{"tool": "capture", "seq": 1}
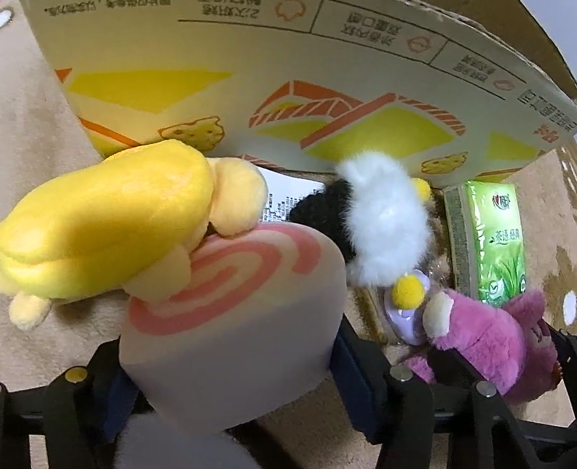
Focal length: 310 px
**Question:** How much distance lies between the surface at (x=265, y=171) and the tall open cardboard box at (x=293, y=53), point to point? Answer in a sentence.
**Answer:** My estimate is 7.8 cm.

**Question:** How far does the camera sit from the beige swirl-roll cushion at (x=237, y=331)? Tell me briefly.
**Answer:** Around 7.9 cm.

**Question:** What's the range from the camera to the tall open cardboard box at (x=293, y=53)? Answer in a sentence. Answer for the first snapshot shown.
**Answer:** The camera is 8.0 cm from the tall open cardboard box at (x=293, y=53).

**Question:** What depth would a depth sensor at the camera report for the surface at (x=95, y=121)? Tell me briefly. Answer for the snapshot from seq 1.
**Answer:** 10.0 cm, roughly.

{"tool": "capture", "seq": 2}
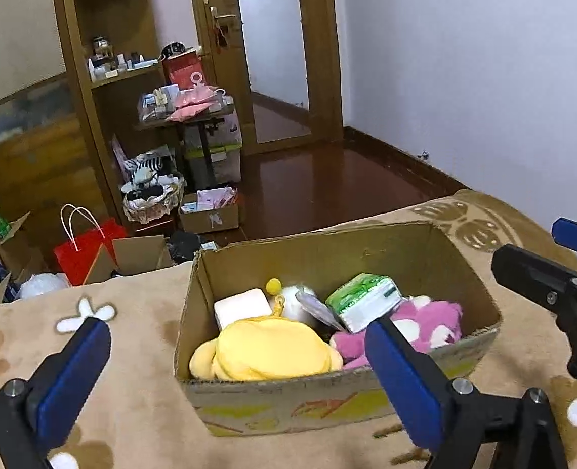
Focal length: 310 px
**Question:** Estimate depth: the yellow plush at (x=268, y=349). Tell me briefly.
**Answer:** 20.0 cm, roughly.

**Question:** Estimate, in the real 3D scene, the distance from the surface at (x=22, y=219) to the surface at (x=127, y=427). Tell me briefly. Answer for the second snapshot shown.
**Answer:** Just about 100.4 cm.

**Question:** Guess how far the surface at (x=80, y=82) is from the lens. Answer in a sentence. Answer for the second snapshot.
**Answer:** It's roughly 87.8 cm from the lens.

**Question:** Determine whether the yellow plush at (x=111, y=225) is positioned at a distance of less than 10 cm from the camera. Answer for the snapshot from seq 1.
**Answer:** Yes

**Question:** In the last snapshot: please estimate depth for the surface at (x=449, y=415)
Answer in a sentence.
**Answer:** The camera is 6.2 cm from the surface at (x=449, y=415).

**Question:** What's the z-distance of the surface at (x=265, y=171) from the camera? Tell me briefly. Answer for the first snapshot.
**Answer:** Roughly 15.4 cm from the viewpoint.

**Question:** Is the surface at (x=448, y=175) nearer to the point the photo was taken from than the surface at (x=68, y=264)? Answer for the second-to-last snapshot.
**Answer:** No

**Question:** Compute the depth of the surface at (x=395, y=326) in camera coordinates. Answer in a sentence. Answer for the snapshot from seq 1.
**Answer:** The surface at (x=395, y=326) sits about 15.0 cm away.

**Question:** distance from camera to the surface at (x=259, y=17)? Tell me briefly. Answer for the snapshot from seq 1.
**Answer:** 6.5 cm.

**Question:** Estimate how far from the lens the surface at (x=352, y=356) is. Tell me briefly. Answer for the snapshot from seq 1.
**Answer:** Maybe 9.0 cm.

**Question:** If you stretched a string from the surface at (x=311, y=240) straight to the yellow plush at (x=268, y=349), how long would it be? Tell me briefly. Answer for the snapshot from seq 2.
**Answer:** Best guess: 12.2 cm.

